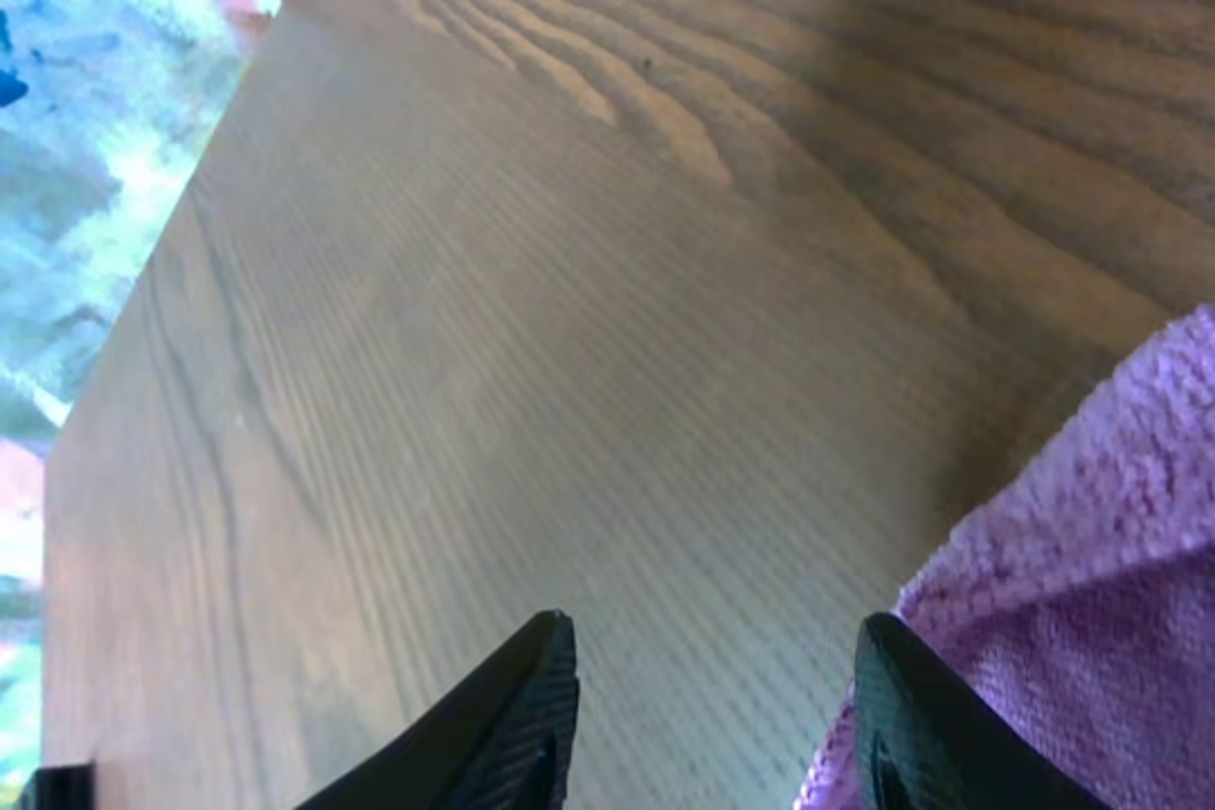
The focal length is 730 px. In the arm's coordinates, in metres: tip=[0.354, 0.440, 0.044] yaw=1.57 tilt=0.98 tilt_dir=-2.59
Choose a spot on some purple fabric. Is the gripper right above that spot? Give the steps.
Purple fabric: pixel (1175, 604)
Going straight down, the gripper lands at: (879, 672)
Gap right in the picture ≈ 0.049 m
Gap up in the picture ≈ 0.009 m
Picture right, in the arm's axes = (cos(yaw), sin(yaw)) = (cos(1.57), sin(1.57)) = (0.001, 1.000)
Picture up, in the arm's axes = (-sin(yaw), cos(yaw)) = (-1.000, 0.001)
Move = gap right · picture right + gap up · picture up = 0.049 · (0.001, 1.000) + 0.009 · (-1.000, 0.001) = (-0.009, 0.049) m
Target = tip + move = (0.354, 0.440) + (-0.009, 0.049) = (0.345, 0.489) m
Length of the move = √((-0.009)² + 0.049²) = 0.050 m
Lined up (within 0.02 m)? 0.050 ≥ 0.02, so no
